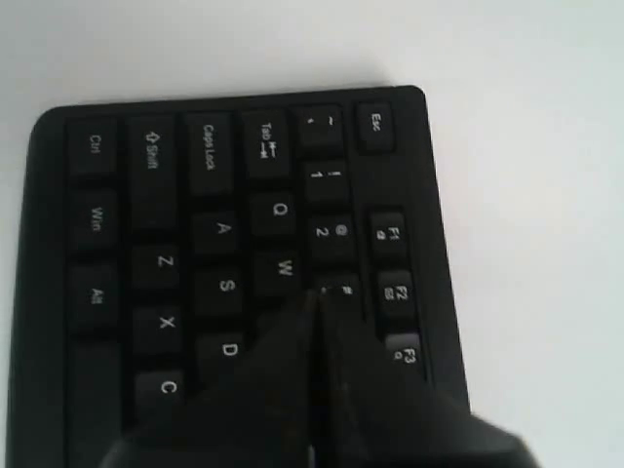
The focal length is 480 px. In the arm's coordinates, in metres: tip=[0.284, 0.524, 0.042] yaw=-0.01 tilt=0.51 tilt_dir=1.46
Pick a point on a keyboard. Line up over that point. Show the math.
Keyboard: at (222, 230)
Where the gripper would land: (304, 330)
Error right in the image ≈ -0.027 m
Error up in the image ≈ 0.034 m
Image right, in the arm's axes = (cos(yaw), sin(yaw)) = (cos(-0.01), sin(-0.01)) = (1.000, -0.010)
Image up, in the arm's axes = (-sin(yaw), cos(yaw)) = (0.010, 1.000)
Move = error right × image right + error up × image up = -0.027 × (1.000, -0.010) + 0.034 × (0.010, 1.000) = (-0.027, 0.034) m
Target = tip + move = (0.284, 0.524) + (-0.027, 0.034) = (0.257, 0.558) m
Length of the move = √((-0.027)² + 0.034²) = 0.043 m
Lined up already (within 0.02 m)? 0.043 ≥ 0.02, so no
